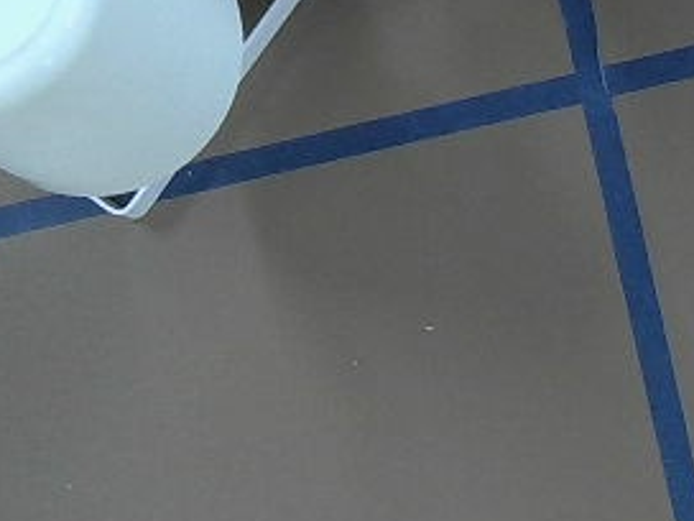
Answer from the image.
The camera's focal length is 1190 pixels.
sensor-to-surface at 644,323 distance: 363mm.
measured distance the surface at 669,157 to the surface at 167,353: 171mm.
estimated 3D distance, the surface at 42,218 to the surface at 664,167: 200mm.
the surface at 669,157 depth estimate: 365mm.
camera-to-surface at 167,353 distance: 386mm.
